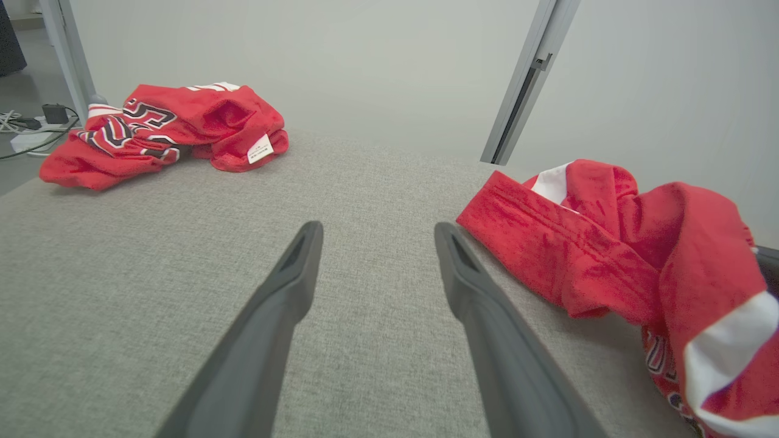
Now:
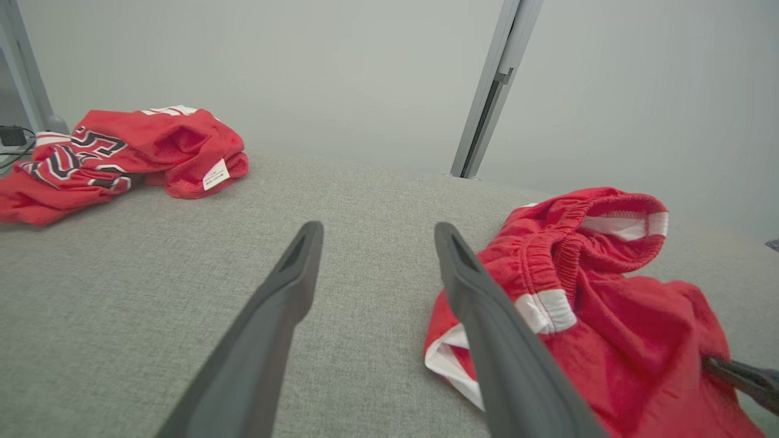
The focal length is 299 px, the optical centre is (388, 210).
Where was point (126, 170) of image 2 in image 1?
[176, 141]
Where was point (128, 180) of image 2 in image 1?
[177, 151]
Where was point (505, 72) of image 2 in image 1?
[543, 57]
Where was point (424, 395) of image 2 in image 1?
[469, 365]
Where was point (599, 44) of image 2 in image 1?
[645, 30]
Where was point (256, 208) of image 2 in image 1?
[298, 183]
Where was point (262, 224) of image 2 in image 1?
[304, 198]
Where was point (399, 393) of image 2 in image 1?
[444, 362]
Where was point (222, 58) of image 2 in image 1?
[258, 40]
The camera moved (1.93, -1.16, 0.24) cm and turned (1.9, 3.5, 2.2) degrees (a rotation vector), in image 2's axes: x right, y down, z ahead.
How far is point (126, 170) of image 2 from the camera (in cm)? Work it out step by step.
Match in image 1: (176, 141)
Lens distortion: too large to triangulate
Depth by eye ~ 26.3 cm
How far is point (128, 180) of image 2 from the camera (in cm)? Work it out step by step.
Match in image 1: (177, 151)
Lens distortion: too large to triangulate
Depth by eye ~ 26.9 cm
